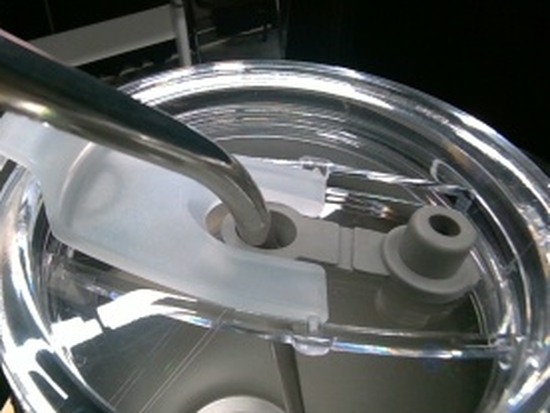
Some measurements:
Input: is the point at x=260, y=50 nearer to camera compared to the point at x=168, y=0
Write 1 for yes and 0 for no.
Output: 0
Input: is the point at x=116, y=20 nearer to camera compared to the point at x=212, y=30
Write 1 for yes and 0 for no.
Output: 1
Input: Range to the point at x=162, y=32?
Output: 2.02 m
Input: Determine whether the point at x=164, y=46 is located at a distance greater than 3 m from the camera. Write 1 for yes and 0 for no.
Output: 0
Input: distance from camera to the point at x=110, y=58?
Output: 2.09 m
